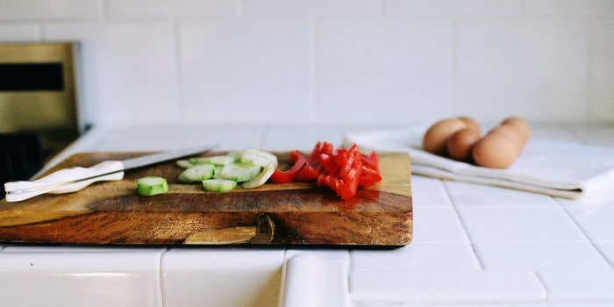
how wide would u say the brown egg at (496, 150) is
5.0 centimeters
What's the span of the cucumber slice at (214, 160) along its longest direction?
4.3 centimeters
